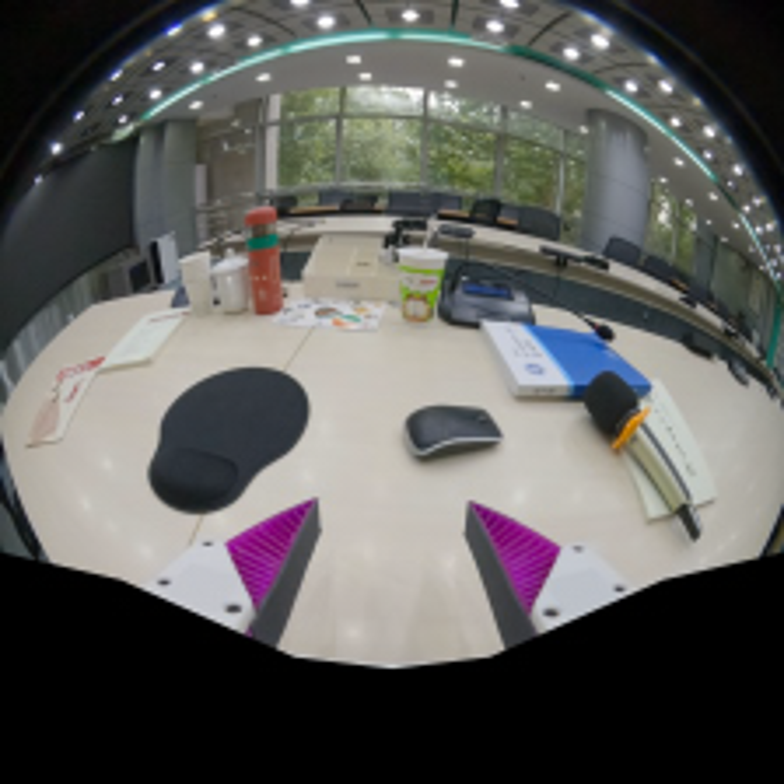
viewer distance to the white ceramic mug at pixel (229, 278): 528 mm.
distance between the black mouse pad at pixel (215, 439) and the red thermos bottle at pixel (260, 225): 410 mm.
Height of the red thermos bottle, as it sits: 201 mm.
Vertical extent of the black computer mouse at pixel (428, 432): 25 mm.
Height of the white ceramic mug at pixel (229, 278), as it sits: 110 mm.
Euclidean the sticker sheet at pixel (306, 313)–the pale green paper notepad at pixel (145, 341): 371 mm.
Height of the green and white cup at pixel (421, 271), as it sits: 133 mm.
